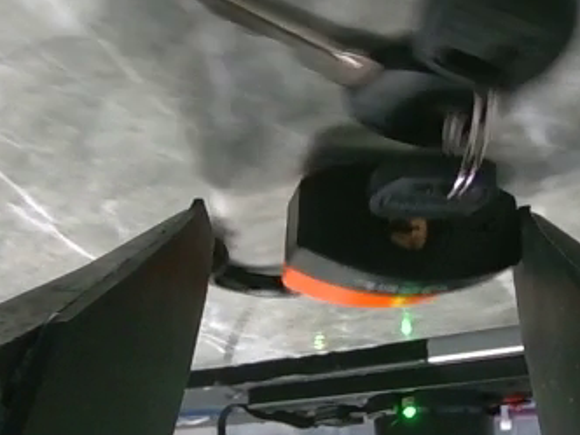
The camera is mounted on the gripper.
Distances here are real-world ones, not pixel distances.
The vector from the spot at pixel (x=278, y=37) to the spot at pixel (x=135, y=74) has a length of 2.7 centimeters.
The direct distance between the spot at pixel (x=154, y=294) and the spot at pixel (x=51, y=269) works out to 11.0 centimeters.
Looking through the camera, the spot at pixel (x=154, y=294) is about 11.6 centimeters away.
